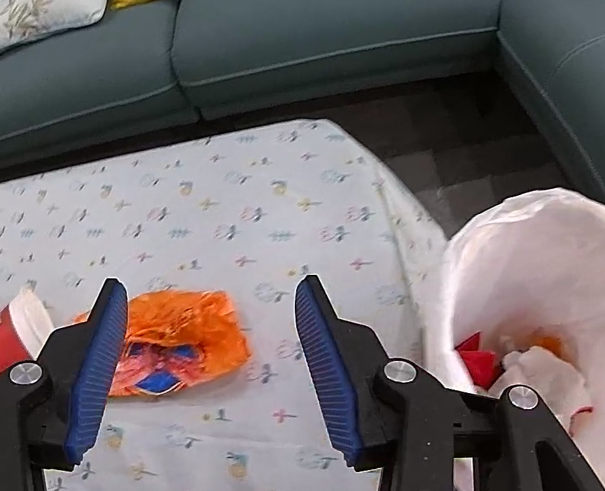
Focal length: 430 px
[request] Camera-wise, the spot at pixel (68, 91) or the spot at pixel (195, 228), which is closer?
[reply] The spot at pixel (195, 228).
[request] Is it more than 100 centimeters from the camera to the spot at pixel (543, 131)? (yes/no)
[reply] No.
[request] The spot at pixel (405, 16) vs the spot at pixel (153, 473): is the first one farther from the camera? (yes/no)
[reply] Yes.
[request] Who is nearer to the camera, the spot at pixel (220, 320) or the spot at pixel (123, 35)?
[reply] The spot at pixel (220, 320).
